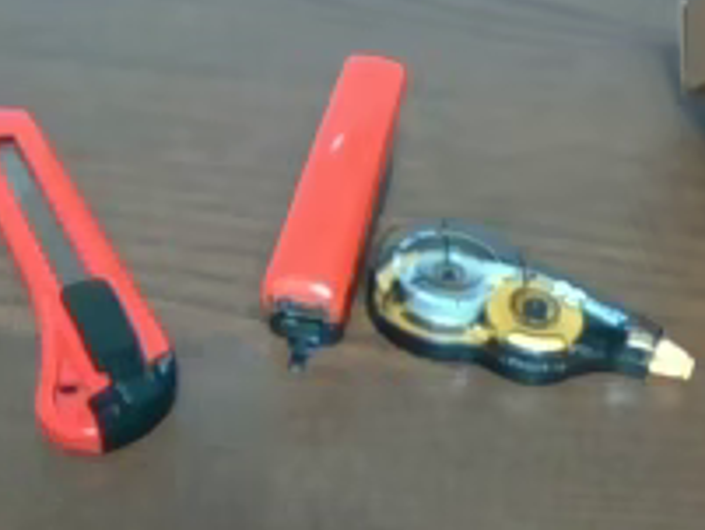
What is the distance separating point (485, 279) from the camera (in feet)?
1.082

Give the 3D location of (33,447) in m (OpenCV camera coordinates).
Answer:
(-0.078, 0.046, 0.295)

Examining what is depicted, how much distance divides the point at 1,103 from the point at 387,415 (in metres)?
0.187

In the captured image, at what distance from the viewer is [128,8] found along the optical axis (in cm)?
46.5

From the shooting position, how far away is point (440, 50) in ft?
1.508

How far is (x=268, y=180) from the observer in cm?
38.6

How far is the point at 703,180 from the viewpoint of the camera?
15.95 inches

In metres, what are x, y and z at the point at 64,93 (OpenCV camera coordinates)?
(-0.097, -0.058, 0.417)

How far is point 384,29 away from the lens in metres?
0.470

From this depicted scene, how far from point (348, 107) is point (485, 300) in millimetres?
73

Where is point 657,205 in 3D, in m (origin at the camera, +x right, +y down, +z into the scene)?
(0.107, -0.021, 0.392)

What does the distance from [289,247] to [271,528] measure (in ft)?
0.249

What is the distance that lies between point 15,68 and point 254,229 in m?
0.120

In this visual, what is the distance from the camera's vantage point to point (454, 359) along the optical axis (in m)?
0.326

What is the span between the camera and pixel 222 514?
281 mm

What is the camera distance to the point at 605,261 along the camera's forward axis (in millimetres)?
365
